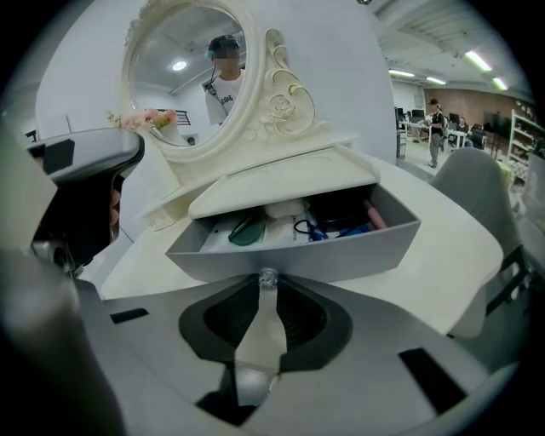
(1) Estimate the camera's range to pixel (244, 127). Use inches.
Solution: 12.4 in
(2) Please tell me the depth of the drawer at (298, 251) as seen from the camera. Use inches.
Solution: 4.0 in
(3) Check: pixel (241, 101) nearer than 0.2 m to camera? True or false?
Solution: False
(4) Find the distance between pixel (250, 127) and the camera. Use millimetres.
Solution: 317 mm
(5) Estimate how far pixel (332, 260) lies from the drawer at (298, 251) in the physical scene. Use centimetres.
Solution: 3.3 cm
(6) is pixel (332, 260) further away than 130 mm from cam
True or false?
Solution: False
